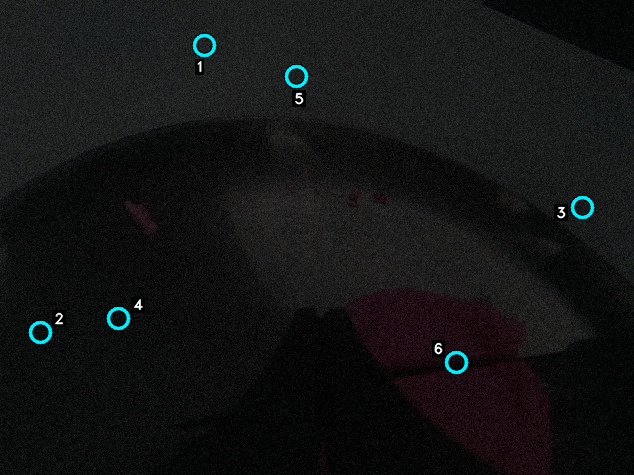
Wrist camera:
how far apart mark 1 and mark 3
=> 22.8 centimetres
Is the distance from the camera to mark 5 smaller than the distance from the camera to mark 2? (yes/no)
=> No
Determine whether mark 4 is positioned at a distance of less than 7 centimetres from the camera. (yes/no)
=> No
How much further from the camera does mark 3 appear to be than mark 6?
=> 14.4 centimetres
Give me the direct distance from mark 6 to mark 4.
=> 9.6 centimetres
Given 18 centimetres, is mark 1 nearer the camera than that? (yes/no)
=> No
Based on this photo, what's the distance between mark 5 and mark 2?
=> 19.3 centimetres
